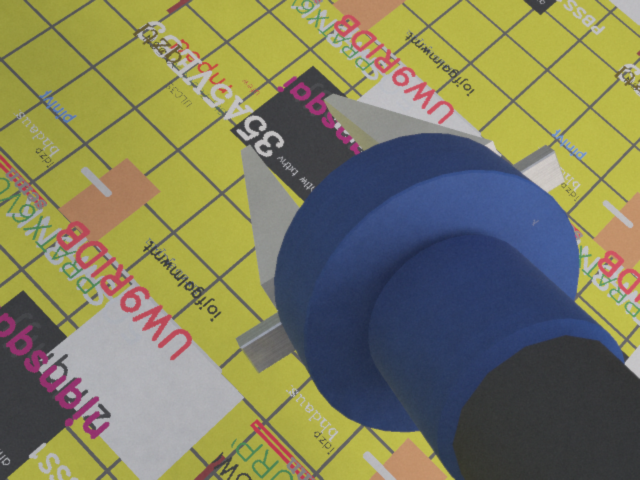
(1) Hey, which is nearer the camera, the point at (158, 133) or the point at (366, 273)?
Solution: The nearer one is the point at (366, 273).
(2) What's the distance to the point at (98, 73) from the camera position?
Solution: Its depth is about 0.53 m.
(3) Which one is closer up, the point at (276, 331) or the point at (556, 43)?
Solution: I'd say the point at (276, 331).
